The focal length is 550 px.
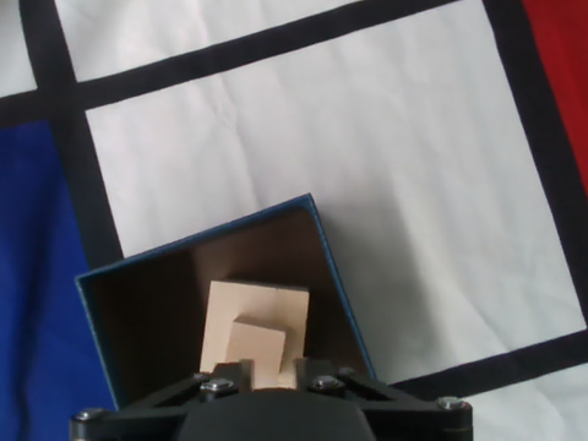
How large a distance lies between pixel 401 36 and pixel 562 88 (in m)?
0.117

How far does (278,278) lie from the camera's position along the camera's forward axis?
1.247 ft

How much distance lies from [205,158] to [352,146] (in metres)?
0.104

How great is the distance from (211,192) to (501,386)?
0.236 metres

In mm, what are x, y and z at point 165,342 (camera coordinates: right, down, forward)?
(-87, 83, 377)

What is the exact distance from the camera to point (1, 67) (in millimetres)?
392

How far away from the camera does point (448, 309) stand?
0.379m

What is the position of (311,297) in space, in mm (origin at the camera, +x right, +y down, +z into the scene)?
(12, 52, 379)

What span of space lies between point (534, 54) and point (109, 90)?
0.983ft

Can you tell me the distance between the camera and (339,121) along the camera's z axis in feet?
1.276

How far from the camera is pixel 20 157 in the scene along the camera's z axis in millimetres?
385

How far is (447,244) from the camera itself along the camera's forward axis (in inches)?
15.04

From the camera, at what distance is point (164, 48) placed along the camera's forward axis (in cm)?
39.5

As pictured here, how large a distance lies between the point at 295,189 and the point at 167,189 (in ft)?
0.298

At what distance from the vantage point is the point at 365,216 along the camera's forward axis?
38.4cm

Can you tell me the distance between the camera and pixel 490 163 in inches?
15.15

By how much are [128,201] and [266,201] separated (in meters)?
0.098

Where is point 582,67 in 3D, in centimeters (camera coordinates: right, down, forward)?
(19.9, -10.5, 38.8)
